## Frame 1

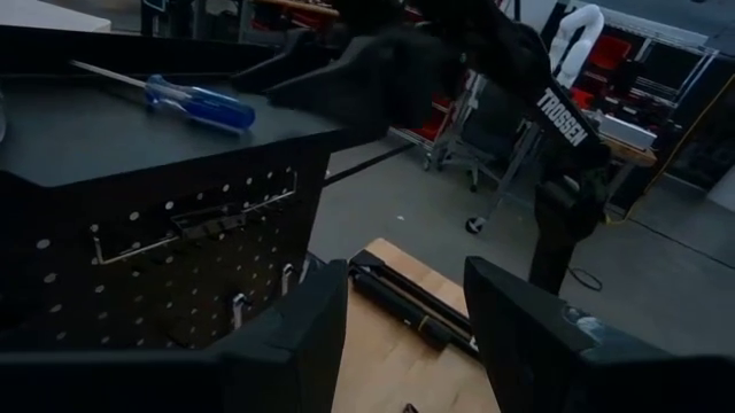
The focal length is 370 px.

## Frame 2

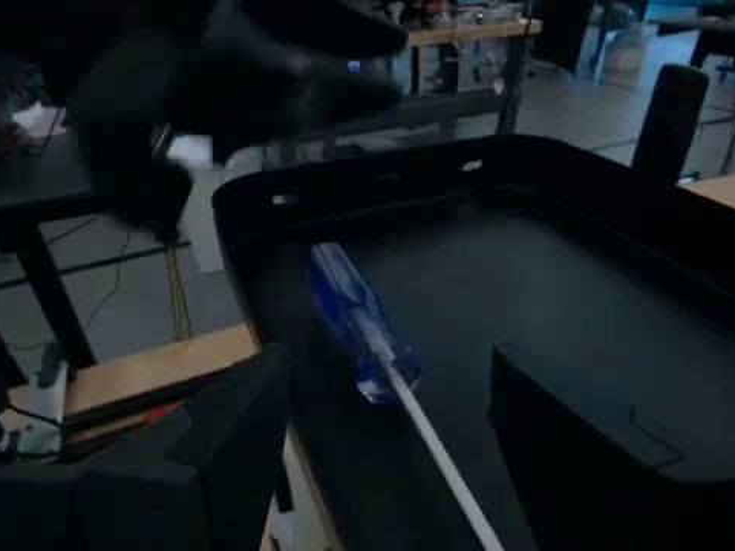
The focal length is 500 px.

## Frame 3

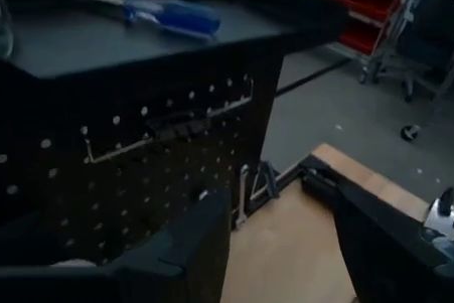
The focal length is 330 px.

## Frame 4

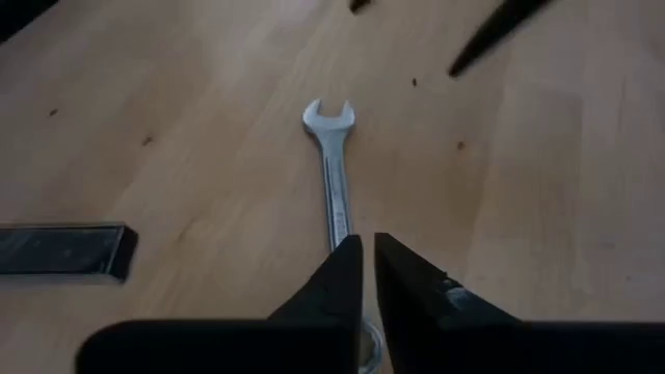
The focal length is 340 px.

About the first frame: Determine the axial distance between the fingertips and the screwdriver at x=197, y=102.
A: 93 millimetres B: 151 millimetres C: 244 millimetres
C
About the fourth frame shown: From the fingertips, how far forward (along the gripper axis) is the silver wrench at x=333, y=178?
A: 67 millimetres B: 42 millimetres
A
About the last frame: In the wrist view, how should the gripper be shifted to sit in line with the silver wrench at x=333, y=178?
Left 11 millimetres and up 2 millimetres
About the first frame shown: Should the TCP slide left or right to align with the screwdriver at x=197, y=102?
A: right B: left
B
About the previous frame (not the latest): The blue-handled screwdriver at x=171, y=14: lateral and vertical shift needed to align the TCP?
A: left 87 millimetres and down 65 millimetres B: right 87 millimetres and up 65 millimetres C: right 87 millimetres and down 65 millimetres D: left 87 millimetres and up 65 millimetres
D
